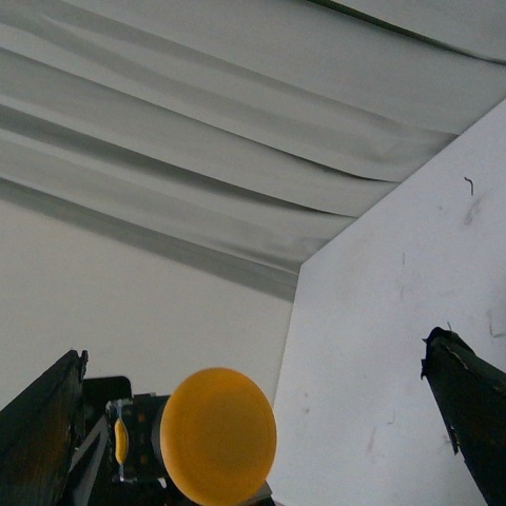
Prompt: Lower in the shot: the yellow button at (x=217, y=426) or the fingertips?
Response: In the shot, the yellow button at (x=217, y=426) appears lower than the fingertips.

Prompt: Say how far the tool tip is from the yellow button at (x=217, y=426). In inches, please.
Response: The distance from the fingertips to the yellow button at (x=217, y=426) is 1.1 inches.

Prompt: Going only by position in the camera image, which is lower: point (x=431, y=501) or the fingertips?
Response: In the camera image, point (x=431, y=501) appears lower than the fingertips.

